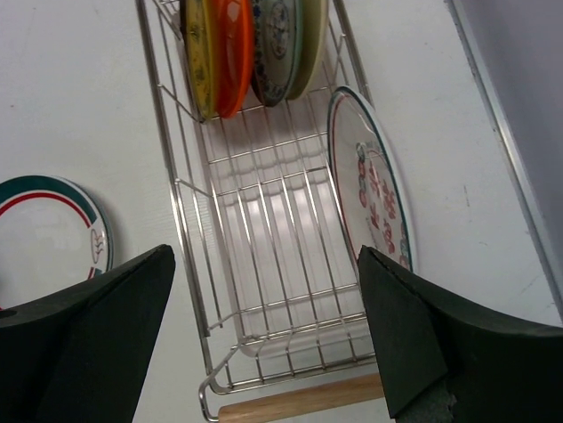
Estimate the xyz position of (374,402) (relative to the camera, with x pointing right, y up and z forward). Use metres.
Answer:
(0.104, -0.212, 0.380)

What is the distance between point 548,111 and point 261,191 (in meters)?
0.325

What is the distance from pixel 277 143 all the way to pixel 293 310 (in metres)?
0.196

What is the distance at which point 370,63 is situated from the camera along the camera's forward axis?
433 mm

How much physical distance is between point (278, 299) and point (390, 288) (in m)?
0.301

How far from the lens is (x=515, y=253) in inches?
15.37

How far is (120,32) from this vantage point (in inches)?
18.57

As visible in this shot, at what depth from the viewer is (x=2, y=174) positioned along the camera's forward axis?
460mm

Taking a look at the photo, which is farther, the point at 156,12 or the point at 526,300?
the point at 156,12

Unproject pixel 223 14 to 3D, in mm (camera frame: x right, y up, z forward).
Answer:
(-50, 169, 300)

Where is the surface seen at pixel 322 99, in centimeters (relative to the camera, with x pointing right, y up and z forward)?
(4.9, 13.5, 42.3)

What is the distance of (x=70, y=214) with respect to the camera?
42.0 cm

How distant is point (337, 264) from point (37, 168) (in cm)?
40.8

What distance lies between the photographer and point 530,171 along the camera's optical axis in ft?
1.343

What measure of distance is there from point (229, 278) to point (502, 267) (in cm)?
31.3

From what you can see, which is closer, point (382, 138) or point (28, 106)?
point (382, 138)

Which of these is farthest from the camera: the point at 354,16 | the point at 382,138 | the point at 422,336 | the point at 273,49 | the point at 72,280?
the point at 354,16

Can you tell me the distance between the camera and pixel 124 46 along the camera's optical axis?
0.468m

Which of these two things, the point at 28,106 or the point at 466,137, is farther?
the point at 28,106

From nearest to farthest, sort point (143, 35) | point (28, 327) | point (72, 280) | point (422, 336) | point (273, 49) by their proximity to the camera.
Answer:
point (28, 327) → point (422, 336) → point (143, 35) → point (273, 49) → point (72, 280)

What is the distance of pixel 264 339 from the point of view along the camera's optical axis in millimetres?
397

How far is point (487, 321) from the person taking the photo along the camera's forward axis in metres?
0.073

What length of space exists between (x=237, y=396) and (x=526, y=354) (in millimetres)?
402
